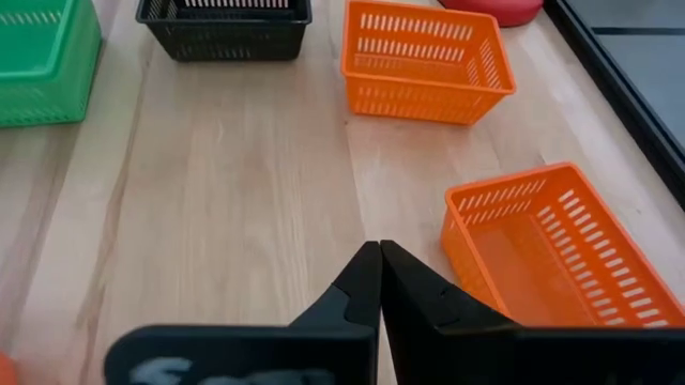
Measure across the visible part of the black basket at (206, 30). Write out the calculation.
Physical size ~ 13.6 cm
Edges: (151, 30), (304, 30)
Size in pixels = 304 - 151 = 153 px
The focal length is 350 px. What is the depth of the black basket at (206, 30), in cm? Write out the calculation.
Depth = focal length * physical size / size in pixels = 350 * 13.6 / 153 = 31.1 cm
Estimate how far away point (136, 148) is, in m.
0.29
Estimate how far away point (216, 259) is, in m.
0.25
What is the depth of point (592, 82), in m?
0.39
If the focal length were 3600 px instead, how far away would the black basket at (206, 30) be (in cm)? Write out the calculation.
Depth = focal length * physical size / size in pixels = 3600 * 13.6 / 153 = 320.0 cm
